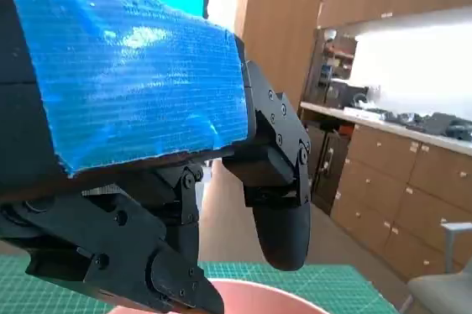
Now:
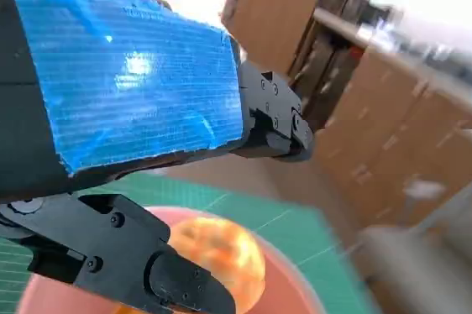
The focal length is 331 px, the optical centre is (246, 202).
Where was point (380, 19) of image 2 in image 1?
[360, 101]
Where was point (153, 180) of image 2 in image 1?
hidden
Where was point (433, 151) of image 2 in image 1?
[447, 203]
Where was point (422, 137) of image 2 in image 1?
[432, 191]
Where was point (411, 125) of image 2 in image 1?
[417, 183]
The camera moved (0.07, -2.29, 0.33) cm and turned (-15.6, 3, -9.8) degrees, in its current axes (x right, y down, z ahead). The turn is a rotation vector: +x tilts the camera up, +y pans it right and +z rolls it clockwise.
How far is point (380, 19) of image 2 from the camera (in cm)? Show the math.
Match in image 1: (360, 101)
Lens distortion: small
Corrected for the turn = (360, 101) rotated by (15.6, -3, 9.8) degrees = (379, 17)
Parallax in y = 17 - 19 = -2 px, too small to triangulate
Estimated depth ~ 255.3 cm
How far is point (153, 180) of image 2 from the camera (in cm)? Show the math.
Match in image 1: hidden, so can't triangulate
Estimated depth ~ 44.5 cm
